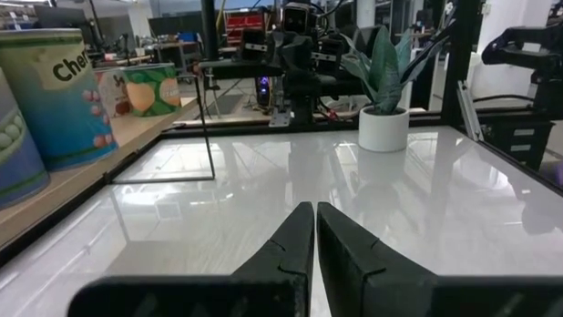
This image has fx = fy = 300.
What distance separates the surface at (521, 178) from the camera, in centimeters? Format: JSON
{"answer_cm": 45.0}
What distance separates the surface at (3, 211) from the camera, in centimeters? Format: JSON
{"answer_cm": 17.5}
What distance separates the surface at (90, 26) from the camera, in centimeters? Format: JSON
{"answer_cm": 407.8}
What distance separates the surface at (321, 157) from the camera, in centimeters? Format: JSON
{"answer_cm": 58.1}
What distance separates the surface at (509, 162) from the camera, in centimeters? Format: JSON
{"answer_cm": 50.3}
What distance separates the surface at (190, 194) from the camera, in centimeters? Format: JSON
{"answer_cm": 48.4}
